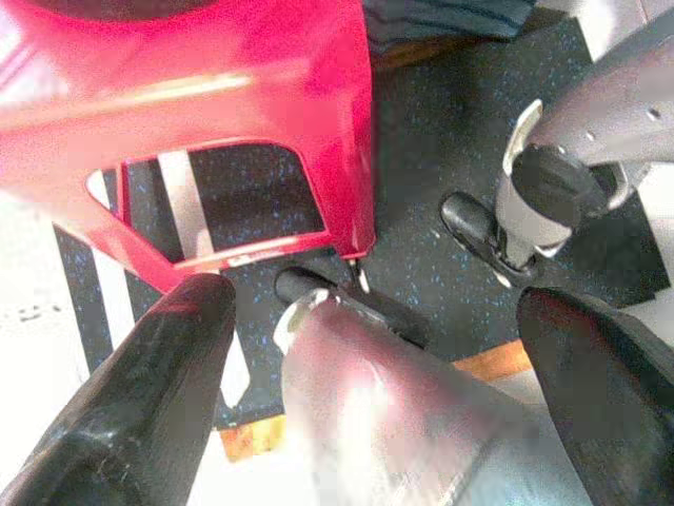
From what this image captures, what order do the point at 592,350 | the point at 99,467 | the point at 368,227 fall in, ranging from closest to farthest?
1. the point at 99,467
2. the point at 592,350
3. the point at 368,227

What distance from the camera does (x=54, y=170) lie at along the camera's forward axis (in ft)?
0.817

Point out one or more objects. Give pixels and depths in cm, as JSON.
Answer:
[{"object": "red stool", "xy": [211, 116], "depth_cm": 23.7}]

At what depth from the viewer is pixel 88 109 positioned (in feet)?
0.753

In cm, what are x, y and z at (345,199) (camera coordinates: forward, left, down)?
(39.7, -0.9, -5.4)

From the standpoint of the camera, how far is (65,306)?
638 millimetres

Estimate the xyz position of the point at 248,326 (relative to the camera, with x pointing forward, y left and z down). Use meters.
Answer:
(0.646, 0.136, 0.106)

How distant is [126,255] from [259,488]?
45.1cm

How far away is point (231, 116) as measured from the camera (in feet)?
0.786

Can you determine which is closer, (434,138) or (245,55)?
(245,55)

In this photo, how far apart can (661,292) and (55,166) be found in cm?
81.4

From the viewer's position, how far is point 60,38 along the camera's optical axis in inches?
8.67

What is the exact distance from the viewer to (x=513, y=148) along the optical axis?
372 millimetres

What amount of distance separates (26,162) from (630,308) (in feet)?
2.578

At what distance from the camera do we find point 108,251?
395 millimetres

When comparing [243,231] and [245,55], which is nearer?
[245,55]

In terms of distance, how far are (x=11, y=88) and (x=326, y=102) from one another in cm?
17.3

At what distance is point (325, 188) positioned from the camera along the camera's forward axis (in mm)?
361
